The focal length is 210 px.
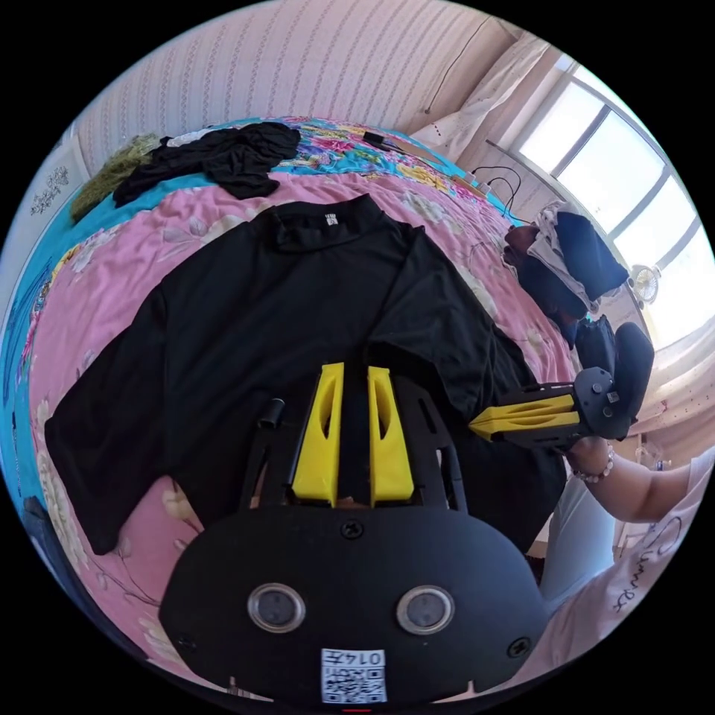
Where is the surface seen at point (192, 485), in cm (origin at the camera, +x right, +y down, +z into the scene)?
(-13.6, 9.9, 12.0)

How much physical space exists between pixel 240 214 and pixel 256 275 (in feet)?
0.449

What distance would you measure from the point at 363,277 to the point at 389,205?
0.227 meters

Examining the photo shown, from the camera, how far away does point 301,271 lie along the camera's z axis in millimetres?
231

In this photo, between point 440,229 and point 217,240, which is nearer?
point 217,240

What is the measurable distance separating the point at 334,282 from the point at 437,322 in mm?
141

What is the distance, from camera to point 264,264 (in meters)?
0.217

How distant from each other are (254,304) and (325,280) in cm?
8.9

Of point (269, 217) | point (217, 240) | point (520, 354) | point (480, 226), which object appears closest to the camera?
point (217, 240)

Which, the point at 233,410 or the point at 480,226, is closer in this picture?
the point at 233,410

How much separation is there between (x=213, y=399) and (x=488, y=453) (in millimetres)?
304

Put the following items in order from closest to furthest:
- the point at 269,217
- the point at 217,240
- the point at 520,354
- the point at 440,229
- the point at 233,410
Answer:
the point at 233,410
the point at 217,240
the point at 269,217
the point at 520,354
the point at 440,229

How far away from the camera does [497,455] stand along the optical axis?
219 mm

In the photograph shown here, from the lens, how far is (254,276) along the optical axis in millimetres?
208

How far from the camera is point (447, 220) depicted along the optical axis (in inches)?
15.15

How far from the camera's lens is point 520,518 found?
0.188 metres

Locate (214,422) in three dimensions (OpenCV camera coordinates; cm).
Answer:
(-12.2, 4.9, 14.7)

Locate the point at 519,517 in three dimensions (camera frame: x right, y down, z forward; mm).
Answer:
(220, 210, 188)

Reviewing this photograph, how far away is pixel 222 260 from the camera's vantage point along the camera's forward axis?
18.8 cm

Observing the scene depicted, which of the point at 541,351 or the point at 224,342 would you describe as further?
the point at 541,351

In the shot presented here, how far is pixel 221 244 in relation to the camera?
0.189 metres

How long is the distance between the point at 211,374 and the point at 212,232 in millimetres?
212

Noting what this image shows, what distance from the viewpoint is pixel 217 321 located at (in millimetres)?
175
